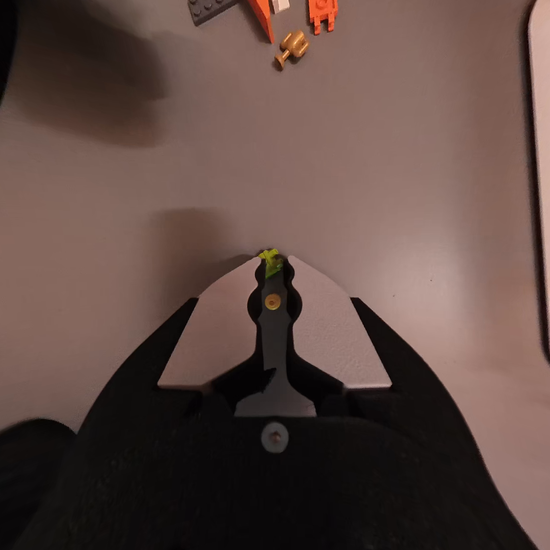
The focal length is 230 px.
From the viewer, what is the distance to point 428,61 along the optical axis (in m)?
0.132

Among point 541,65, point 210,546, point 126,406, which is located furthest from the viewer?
point 541,65

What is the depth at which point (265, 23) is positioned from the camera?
5.43 inches

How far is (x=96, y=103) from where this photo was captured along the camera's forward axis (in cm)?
17.0

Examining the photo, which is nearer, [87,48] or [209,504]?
[209,504]

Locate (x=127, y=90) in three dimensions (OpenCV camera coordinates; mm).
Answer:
(-106, -132, 165)

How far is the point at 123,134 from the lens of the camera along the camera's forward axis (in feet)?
0.551

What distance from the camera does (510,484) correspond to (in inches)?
5.54

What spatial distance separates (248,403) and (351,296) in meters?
0.106

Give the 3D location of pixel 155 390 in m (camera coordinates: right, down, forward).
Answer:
(-0.032, 0.031, 0.062)

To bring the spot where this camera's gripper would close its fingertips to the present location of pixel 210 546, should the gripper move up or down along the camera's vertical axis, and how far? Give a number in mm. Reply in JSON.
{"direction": "down", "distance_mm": 52}

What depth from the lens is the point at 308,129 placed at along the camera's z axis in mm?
146

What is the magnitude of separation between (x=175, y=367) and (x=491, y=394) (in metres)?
0.180

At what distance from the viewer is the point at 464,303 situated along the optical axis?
13.8cm

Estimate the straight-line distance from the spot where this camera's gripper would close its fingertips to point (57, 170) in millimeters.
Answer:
187

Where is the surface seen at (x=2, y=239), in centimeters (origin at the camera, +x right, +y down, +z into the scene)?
(-22.7, -3.0, 19.3)

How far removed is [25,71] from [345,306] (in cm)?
29.1

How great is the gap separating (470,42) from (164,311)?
25.2 cm

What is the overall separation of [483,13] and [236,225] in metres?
0.181

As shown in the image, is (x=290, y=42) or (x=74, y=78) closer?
(x=290, y=42)

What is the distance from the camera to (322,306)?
0.091m

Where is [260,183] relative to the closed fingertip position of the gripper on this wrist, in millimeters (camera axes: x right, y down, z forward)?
(-10, -52, 10)

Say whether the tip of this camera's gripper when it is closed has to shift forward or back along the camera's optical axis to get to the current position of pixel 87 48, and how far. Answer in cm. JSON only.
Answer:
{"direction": "forward", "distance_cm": 2.4}

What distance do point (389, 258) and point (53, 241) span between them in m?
0.252

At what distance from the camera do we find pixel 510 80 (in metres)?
0.126

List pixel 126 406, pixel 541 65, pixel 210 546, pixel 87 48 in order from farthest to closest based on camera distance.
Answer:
pixel 87 48 → pixel 541 65 → pixel 126 406 → pixel 210 546

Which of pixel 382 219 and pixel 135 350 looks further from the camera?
pixel 382 219
